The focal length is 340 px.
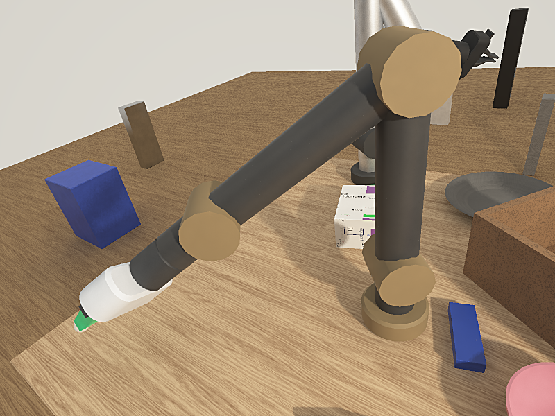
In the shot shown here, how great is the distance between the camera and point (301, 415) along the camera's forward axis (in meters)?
0.415

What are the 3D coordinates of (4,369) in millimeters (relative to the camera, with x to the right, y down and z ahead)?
(-1126, 665, 1417)

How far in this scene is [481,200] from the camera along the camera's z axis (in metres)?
0.728

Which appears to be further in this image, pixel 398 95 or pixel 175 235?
pixel 175 235

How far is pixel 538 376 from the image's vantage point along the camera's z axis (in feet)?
1.270

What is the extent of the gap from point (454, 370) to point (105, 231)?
2.052m

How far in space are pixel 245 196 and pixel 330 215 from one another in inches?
16.33

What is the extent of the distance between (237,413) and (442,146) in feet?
8.591

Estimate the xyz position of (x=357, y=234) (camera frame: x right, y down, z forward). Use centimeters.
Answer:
(15.0, 5.0, 64.2)

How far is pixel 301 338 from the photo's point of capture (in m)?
0.507

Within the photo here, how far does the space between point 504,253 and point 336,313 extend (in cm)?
25.1

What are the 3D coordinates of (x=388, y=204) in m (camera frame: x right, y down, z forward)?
(0.125, -0.004, 0.389)

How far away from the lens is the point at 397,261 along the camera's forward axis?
423 mm

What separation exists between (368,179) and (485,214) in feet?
1.146

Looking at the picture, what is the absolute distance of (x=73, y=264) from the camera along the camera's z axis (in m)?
1.977

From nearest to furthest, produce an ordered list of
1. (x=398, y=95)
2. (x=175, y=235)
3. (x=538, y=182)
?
(x=398, y=95), (x=175, y=235), (x=538, y=182)

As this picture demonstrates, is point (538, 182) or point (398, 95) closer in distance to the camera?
point (398, 95)

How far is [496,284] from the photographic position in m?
0.505

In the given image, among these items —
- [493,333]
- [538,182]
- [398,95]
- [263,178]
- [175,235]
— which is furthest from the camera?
[538,182]

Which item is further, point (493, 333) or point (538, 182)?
point (538, 182)

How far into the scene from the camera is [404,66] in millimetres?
294

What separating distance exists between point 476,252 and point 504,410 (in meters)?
0.218

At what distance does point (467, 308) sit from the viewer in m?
0.489
